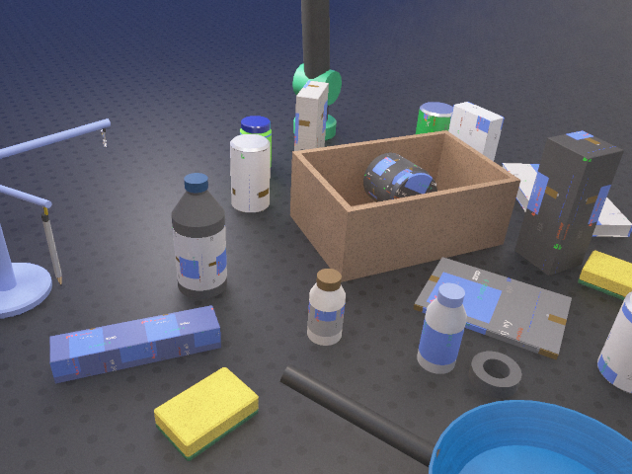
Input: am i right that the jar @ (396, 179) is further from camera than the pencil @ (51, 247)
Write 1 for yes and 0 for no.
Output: 1
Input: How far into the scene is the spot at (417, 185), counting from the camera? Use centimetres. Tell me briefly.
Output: Close to 91.1 centimeters.
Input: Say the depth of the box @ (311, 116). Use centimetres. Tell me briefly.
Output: 104.1 centimeters.
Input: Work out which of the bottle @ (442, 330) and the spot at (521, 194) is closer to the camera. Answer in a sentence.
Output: The bottle @ (442, 330) is closer.
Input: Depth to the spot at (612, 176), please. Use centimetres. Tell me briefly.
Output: 84.2 centimeters or so.
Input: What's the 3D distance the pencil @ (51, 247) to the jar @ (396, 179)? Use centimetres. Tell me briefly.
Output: Just about 50.3 centimeters.
